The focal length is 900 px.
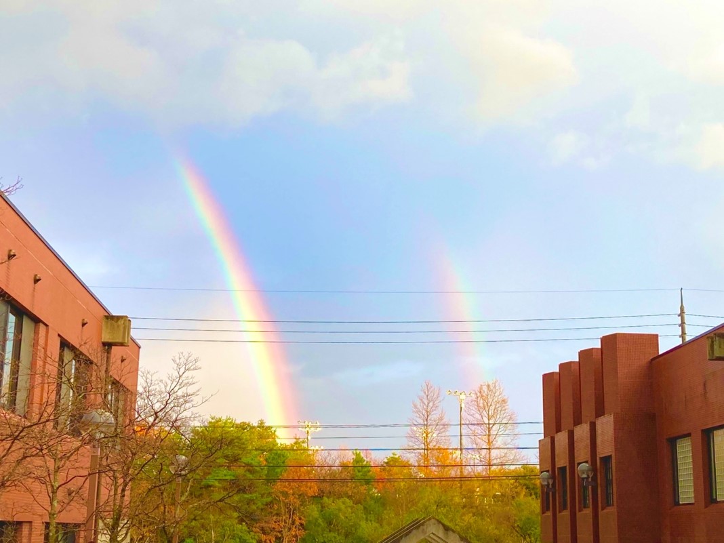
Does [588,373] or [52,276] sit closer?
[52,276]

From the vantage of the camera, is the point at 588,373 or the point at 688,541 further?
the point at 588,373

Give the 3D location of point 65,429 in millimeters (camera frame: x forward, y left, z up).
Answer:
(15266, 5053, -2691)

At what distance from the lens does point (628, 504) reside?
28.0 m

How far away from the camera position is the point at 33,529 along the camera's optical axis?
23.2 meters

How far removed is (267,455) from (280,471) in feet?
6.07

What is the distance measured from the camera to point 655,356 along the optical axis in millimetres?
28938

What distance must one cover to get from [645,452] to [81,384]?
17.2m

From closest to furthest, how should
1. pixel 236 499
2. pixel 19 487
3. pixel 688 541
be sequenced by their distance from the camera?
pixel 19 487
pixel 688 541
pixel 236 499

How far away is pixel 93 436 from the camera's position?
18.0 meters

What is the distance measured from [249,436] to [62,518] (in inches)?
1865

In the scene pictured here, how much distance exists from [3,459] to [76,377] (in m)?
11.4

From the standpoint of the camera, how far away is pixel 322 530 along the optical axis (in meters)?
69.4

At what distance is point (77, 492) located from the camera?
839 inches

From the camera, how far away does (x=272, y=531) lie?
242ft

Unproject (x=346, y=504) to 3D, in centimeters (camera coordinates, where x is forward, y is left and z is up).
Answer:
(6944, 118, -1807)

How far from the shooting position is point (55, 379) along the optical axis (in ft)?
67.6

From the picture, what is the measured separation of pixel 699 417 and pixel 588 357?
691 centimetres

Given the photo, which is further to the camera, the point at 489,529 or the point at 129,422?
the point at 489,529

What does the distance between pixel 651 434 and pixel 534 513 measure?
29637 mm

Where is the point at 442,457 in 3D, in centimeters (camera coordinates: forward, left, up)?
(7312, -656, -1522)

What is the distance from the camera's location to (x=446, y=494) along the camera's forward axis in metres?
61.9

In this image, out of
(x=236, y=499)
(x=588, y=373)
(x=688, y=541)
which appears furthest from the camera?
(x=236, y=499)
